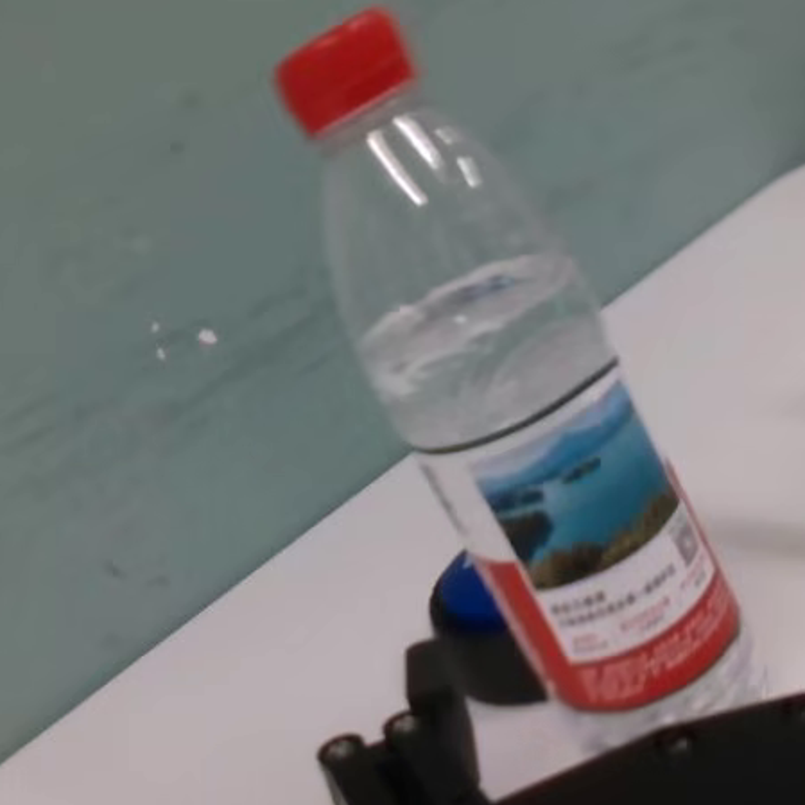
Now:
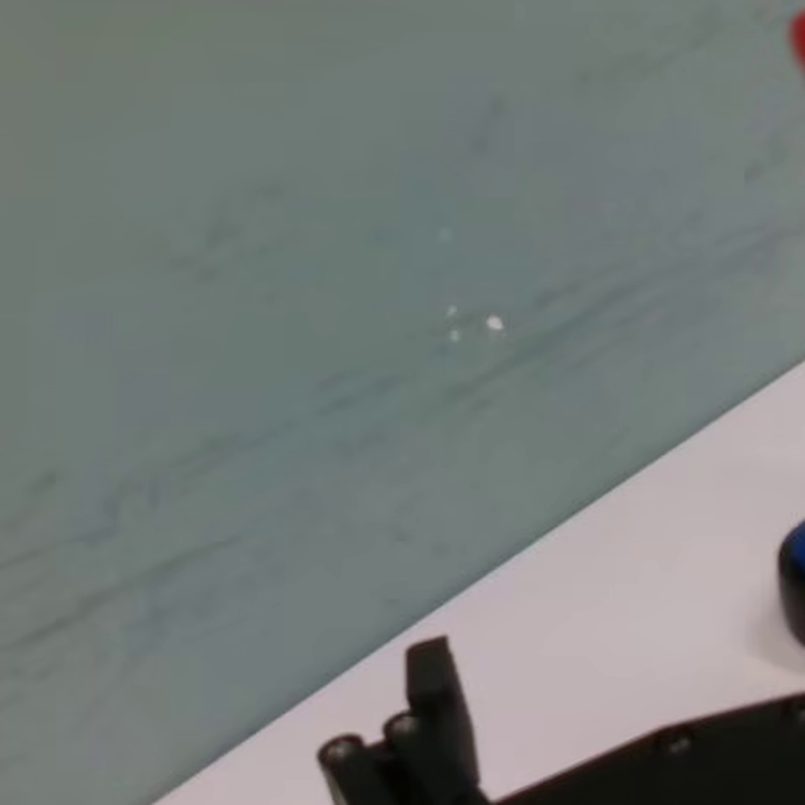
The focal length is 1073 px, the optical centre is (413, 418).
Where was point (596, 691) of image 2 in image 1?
[268, 746]
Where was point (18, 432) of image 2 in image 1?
out of view
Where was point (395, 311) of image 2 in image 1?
[86, 332]
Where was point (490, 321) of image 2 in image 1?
[202, 335]
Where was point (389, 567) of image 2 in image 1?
[101, 606]
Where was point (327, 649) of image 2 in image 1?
[32, 701]
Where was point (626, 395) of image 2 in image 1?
[366, 399]
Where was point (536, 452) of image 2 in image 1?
[267, 468]
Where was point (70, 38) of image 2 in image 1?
out of view
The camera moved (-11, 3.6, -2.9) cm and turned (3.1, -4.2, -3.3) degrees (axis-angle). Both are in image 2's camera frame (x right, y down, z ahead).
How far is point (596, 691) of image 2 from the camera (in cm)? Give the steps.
Same point in image 1: (268, 746)
Lens distortion: small
With the camera's turn undone = (268, 746) rotated by (-3.1, 4.2, 3.3) degrees = (325, 801)
Shift in x = 325 - 596 = -271 px
Pixels from centre = 325 - 413 = -88 px
Depth = (focal length * move right - pixels from centre * move ahead) / shift = (1073 * (-11) - (-88) * (-2.9)) / (-271) = (-11803 - 255.2) / (-271) = -12058.2 / (-271) = 44.5 cm
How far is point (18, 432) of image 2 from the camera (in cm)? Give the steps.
Same point in image 1: out of view, so can't triangulate
Depth by eye ~ 49.1 cm
